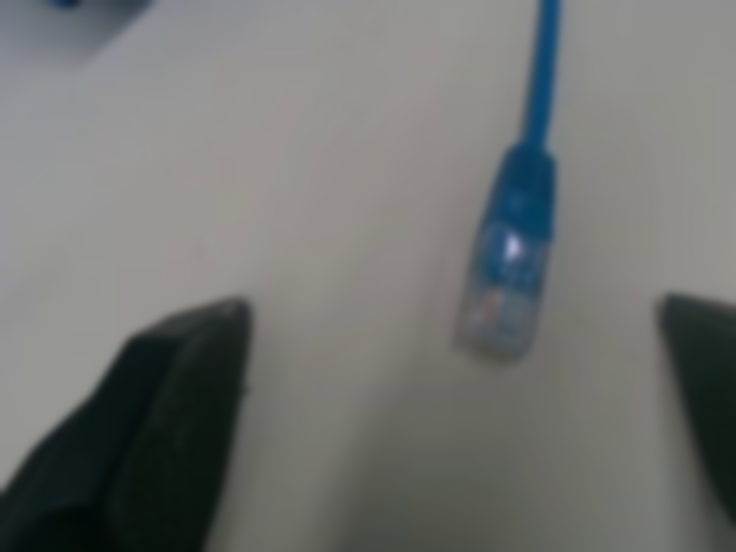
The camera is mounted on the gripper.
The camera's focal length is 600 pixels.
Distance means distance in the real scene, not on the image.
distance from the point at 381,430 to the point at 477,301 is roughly 2.5 cm
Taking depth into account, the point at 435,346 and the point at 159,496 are 4.8 cm apart.
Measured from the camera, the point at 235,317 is 9.1 cm away.
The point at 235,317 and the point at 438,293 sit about 3.5 cm from each other.
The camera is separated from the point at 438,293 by 10.4 cm.
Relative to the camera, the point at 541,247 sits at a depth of 9.5 cm.
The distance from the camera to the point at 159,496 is 6.8 cm.
